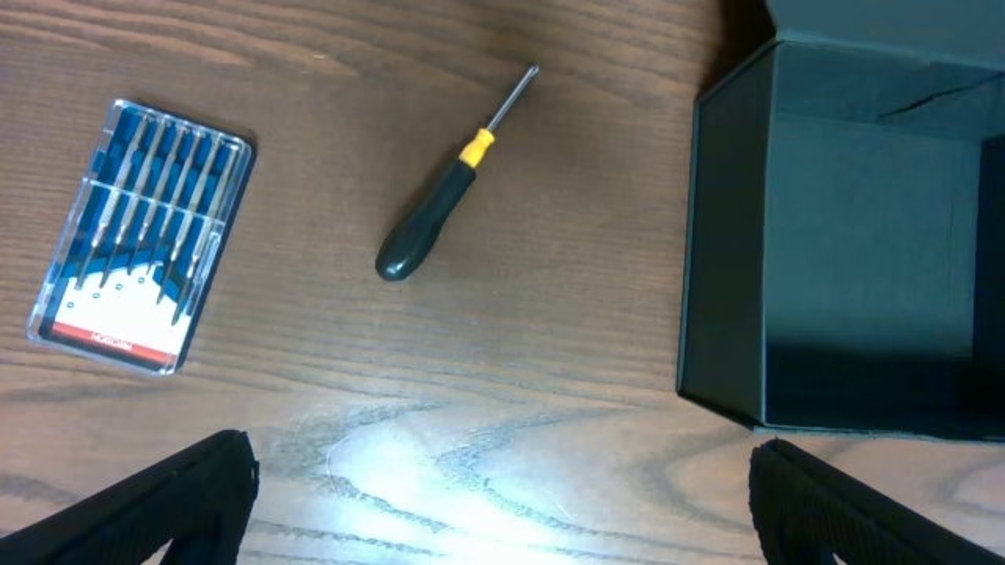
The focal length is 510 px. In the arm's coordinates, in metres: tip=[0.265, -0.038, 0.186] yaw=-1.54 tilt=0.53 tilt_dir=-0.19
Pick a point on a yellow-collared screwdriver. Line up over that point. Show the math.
Yellow-collared screwdriver: at (413, 236)
Where the gripper would land: (459, 363)
Gap right in the picture ~ -0.026 m
Gap up in the picture ~ 0.069 m
Picture right, in the arm's axes = (cos(yaw), sin(yaw)) = (cos(-1.54), sin(-1.54)) = (0.031, -1.000)
Picture up, in the arm's axes = (-sin(yaw), cos(yaw)) = (1.000, 0.031)
Move = gap right * picture right + gap up * picture up = -0.026 * (0.031, -1.000) + 0.069 * (1.000, 0.031) = (0.068, 0.028) m
Goal = tip + move = (0.265, -0.038) + (0.068, 0.028) = (0.333, -0.010) m
Length of the move = sqrt(0.068**2 + 0.028**2) = 0.074 m
Already lined up (within 0.02 m)? 0.074 >= 0.02, so no
